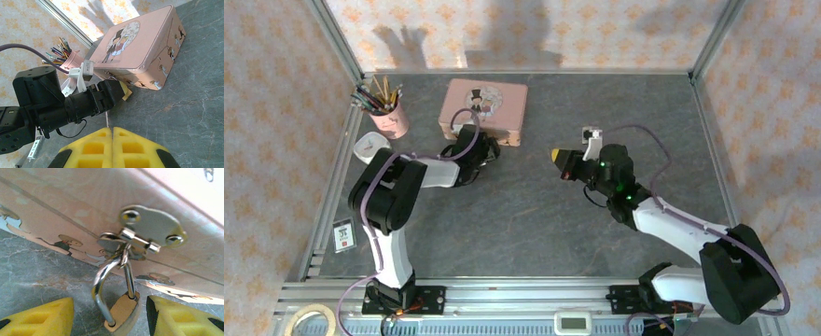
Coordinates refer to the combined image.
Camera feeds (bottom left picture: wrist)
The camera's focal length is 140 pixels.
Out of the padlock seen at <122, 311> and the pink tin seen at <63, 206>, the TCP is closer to the padlock.
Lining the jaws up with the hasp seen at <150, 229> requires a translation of 0.011 m right and 0.060 m up.
